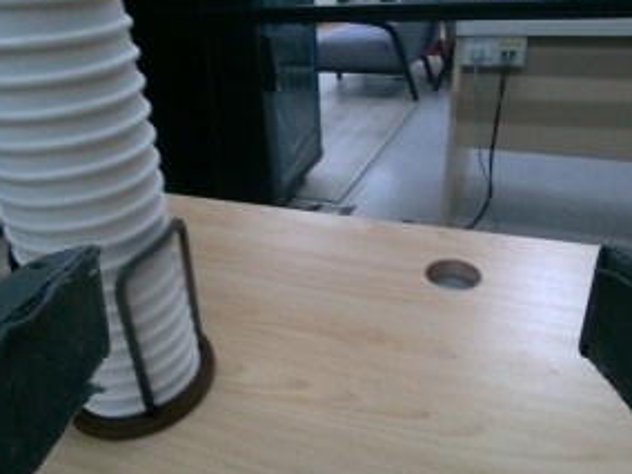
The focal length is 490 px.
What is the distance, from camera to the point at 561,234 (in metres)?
1.731

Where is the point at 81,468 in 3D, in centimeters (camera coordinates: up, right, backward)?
(-14.1, -14.3, -29.1)

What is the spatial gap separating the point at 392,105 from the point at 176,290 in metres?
3.113

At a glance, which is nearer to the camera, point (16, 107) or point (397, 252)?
point (16, 107)

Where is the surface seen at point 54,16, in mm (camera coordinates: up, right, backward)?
(90, -107, -193)

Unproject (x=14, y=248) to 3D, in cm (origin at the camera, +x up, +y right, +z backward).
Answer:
(-0.6, -16.0, -25.2)

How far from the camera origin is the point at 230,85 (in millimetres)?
1518

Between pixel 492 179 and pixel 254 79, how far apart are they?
46.77 inches

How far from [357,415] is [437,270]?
18.4 centimetres

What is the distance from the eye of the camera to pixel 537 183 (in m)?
2.103

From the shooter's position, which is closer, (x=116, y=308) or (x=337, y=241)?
(x=116, y=308)

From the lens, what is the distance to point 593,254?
18.22 inches

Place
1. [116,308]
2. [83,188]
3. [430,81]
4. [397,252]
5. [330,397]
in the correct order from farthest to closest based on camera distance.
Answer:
[430,81] → [397,252] → [330,397] → [116,308] → [83,188]

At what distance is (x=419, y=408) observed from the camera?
319 millimetres

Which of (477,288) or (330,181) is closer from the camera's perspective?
(477,288)

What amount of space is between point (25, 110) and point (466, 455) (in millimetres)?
295

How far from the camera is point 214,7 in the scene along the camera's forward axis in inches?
55.38

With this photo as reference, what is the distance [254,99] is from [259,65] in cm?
10.7

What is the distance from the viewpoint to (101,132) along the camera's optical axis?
223 millimetres

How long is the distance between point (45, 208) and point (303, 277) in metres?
0.262

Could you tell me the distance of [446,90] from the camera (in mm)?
3466

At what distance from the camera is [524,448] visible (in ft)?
0.950

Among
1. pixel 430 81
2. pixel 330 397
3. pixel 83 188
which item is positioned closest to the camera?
pixel 83 188
